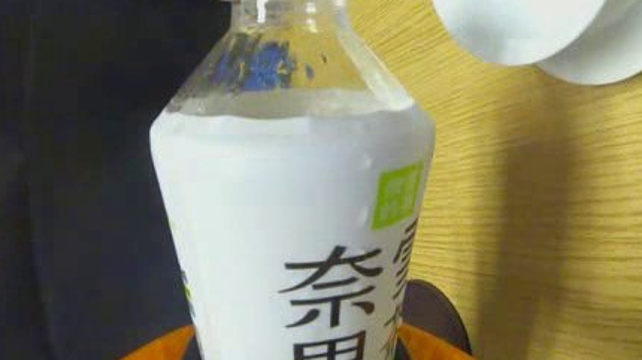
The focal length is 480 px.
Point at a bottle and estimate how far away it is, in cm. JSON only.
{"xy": [288, 132], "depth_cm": 7.7}
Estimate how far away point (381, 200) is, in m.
0.081
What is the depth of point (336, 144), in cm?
7.7
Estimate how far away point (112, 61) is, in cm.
55.3
